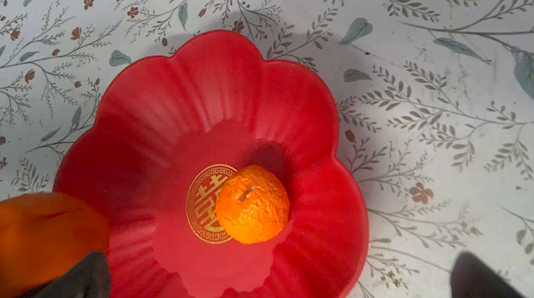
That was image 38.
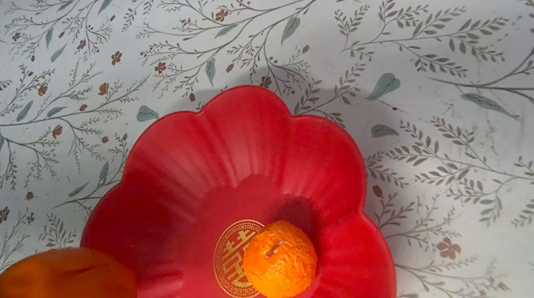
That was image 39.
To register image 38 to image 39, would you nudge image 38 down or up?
Down

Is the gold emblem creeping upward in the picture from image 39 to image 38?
Yes

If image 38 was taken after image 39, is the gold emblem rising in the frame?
Yes

